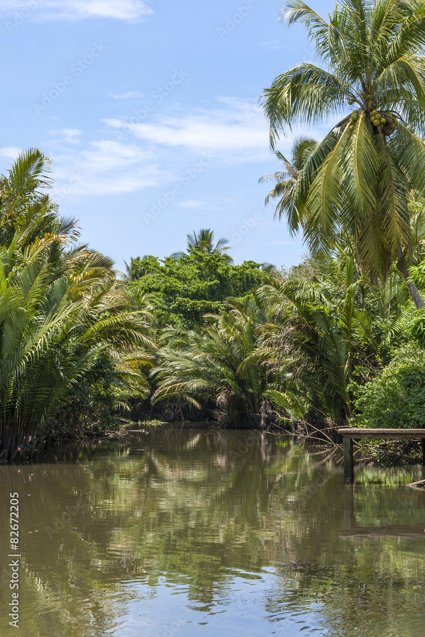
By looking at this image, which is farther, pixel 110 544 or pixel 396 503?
pixel 396 503

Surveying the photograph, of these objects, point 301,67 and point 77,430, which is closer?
point 301,67

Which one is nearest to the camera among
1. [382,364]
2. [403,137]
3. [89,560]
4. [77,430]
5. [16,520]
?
[89,560]

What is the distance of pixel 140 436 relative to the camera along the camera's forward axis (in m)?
25.2

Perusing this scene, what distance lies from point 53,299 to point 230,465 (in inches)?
229

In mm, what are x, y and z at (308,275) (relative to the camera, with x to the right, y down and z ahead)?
(3818, -1718, 24812)

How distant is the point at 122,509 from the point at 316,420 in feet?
42.0

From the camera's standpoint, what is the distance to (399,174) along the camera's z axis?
12.5 metres

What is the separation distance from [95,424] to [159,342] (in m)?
13.0

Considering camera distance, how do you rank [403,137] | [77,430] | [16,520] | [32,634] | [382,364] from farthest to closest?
[77,430]
[382,364]
[403,137]
[16,520]
[32,634]

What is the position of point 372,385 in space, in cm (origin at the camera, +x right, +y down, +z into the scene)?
(355, 148, 1377)

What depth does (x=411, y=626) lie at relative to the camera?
4.44 m

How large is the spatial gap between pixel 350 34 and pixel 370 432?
8.29 metres

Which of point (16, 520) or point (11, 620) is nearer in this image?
point (11, 620)

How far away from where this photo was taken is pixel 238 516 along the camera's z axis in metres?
8.70

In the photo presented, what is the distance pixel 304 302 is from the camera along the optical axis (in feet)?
55.0

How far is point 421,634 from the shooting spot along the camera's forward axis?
14.1ft

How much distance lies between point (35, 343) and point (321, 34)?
30.3 ft

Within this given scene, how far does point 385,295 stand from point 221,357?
13.1 m

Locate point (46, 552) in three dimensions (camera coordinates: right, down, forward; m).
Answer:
(-1.79, 2.53, 6.71)

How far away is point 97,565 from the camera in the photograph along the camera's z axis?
20.4 feet

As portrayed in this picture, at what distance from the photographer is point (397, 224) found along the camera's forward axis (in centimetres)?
1195

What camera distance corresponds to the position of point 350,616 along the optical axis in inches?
185
